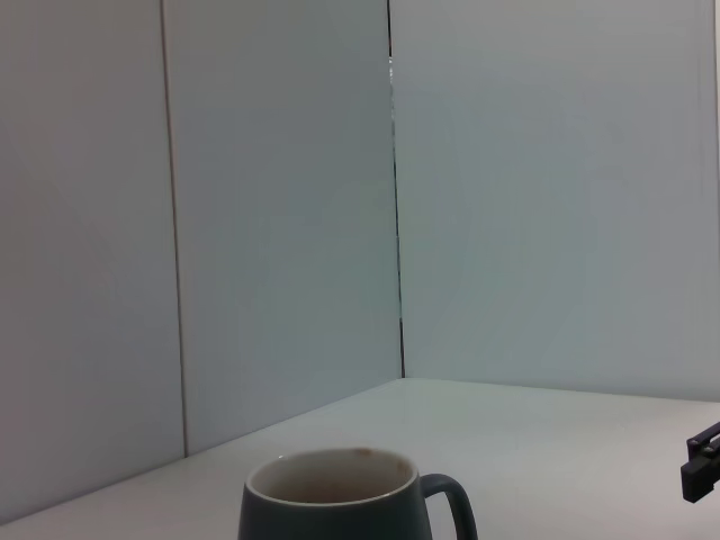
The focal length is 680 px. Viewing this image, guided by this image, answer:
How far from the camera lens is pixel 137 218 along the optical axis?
595mm

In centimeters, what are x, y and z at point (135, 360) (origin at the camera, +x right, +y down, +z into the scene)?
(-18.7, 7.6, 59.3)

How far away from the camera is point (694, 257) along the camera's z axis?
0.74 m

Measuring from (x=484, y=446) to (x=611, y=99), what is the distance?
41.9 cm

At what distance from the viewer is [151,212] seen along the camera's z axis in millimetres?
606

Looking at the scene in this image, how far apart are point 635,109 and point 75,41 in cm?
57.3

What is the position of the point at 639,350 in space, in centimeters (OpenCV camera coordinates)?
(32.6, 8.8, 78.4)

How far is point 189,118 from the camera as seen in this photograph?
64.2 centimetres

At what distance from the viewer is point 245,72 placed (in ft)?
2.30

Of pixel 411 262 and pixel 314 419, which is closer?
pixel 314 419

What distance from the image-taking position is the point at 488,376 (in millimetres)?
889

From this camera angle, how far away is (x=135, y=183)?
0.59 metres

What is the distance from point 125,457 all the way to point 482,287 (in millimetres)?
486

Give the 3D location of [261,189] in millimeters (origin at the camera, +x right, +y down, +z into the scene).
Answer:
(-95, -88, 719)

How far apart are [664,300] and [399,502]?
1.898 feet

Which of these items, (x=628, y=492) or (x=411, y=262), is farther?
(x=411, y=262)

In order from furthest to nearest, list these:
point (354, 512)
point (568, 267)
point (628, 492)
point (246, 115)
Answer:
point (568, 267) → point (246, 115) → point (628, 492) → point (354, 512)

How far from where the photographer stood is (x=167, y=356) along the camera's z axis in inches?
24.43

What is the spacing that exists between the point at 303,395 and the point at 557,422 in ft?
0.90

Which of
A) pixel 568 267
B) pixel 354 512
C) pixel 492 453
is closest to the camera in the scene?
pixel 354 512

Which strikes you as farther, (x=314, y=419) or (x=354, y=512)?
(x=314, y=419)

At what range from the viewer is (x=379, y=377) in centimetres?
90.4

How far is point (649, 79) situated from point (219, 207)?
48.3 cm
